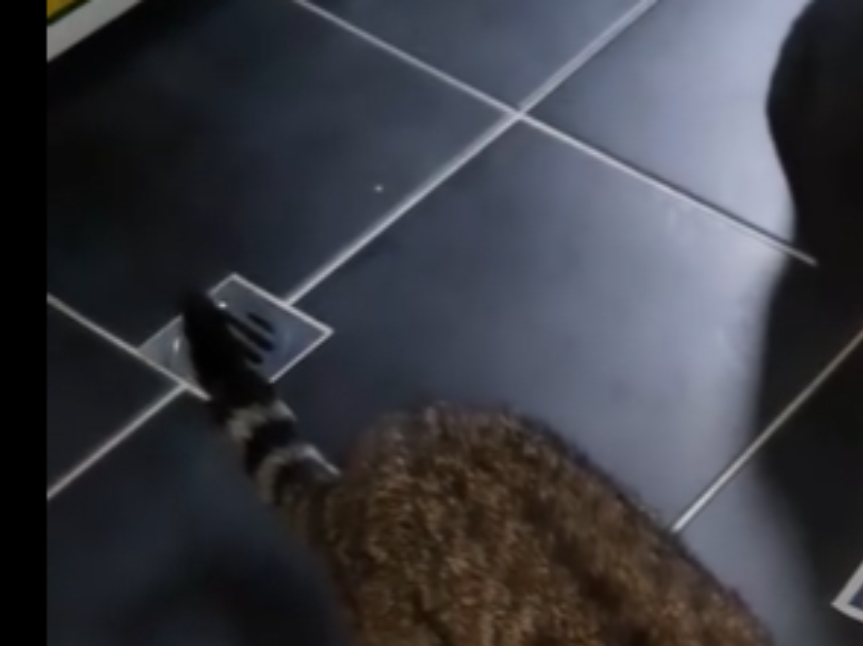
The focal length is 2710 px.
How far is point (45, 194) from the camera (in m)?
1.923
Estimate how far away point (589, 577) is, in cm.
142.2
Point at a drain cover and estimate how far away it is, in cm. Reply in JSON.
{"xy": [250, 325], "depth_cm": 185.9}
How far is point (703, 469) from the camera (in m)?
1.803
